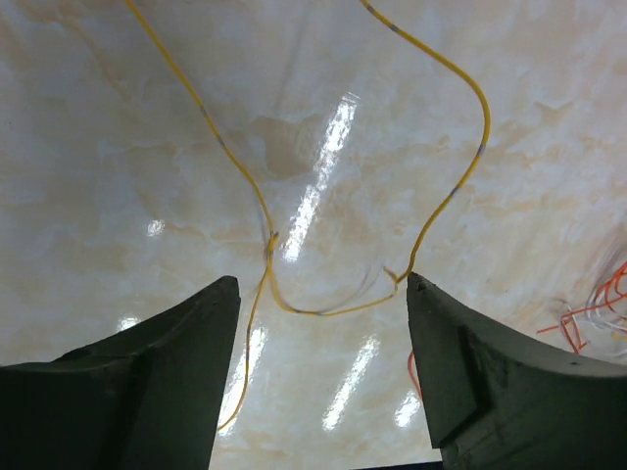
Of the surface at 244,335 and the surface at 293,64, the one in front from the camera's view is the surface at 293,64.
